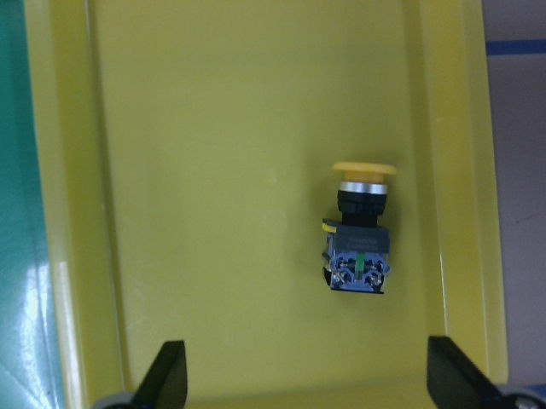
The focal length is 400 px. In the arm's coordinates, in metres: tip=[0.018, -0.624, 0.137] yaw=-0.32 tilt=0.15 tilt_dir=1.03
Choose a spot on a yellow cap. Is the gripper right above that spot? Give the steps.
Yellow cap: at (363, 172)
Spot straight below the gripper: (285, 289)
Gap right in the image ≈ 0.054 m
Gap up in the image ≈ 0.083 m
Image right, in the arm's axes = (cos(yaw), sin(yaw)) = (cos(-0.32), sin(-0.32)) = (0.949, -0.315)
Image up, in the arm's axes = (-sin(yaw), cos(yaw)) = (0.315, 0.949)
Move = gap right × image right + gap up × image up = 0.054 × (0.949, -0.315) + 0.083 × (0.315, 0.949) = (0.077, 0.062) m
Goal = tip + move = (0.018, -0.624) + (0.077, 0.062) = (0.095, -0.562) m
Distance to move = √(0.077² + 0.062²) = 0.099 m
Lined up (within 0.02 m)? 0.099 ≥ 0.02, so no
